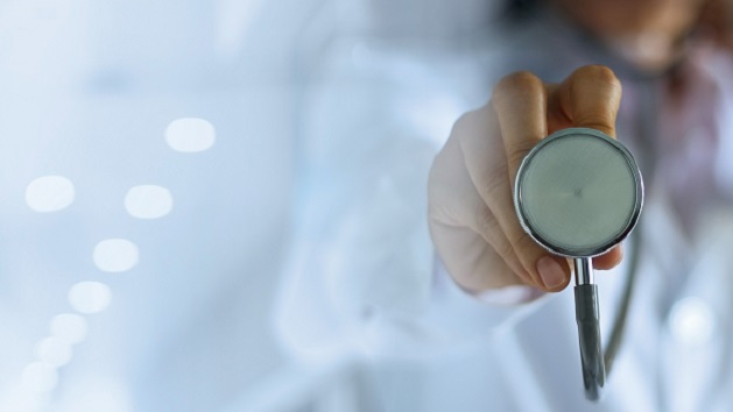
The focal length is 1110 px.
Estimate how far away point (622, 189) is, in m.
0.383
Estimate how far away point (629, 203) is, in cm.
38.3
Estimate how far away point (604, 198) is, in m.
0.382
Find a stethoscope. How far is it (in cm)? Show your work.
Pixel: (582, 224)
Endpoints: (570, 128), (598, 398)
Apparent size = sqrt((598 - 570)^2 + (398 - 128)^2) = 271 px
Real size ≈ 9.4 cm
Depth = focal length * real size / apparent size = 1110 * 9.4 / 271 = 38.5 cm
